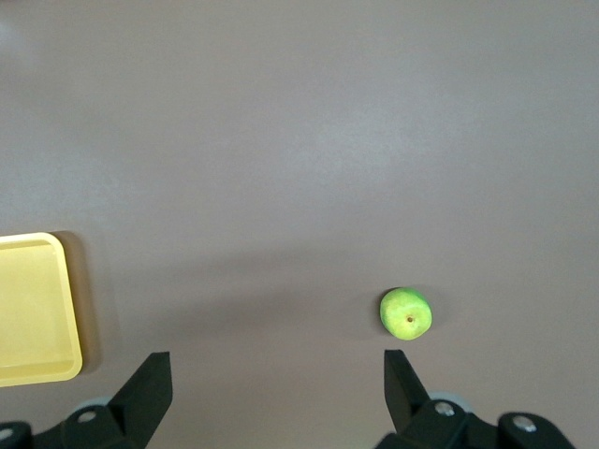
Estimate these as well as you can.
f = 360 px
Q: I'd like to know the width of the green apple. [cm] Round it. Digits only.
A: 8
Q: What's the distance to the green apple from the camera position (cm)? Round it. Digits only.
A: 57
